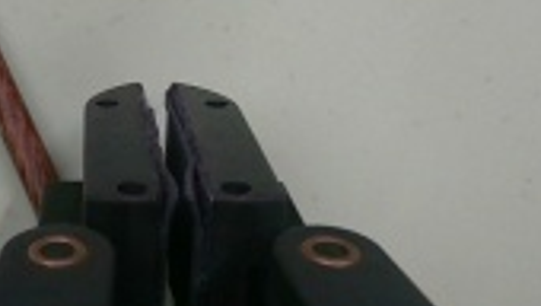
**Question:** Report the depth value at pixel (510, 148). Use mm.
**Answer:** Approx. 129 millimeters.

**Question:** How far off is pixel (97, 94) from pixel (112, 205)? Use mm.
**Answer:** Approx. 38 millimeters.

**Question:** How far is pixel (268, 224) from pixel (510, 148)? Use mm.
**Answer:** Approx. 62 millimeters.

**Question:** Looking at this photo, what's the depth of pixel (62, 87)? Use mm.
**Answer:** Approx. 115 millimeters.

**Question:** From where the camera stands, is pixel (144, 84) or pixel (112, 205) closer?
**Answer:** Pixel (112, 205).

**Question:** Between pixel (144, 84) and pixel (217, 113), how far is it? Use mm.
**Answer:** Approx. 25 millimeters.

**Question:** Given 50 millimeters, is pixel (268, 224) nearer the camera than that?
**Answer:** No.

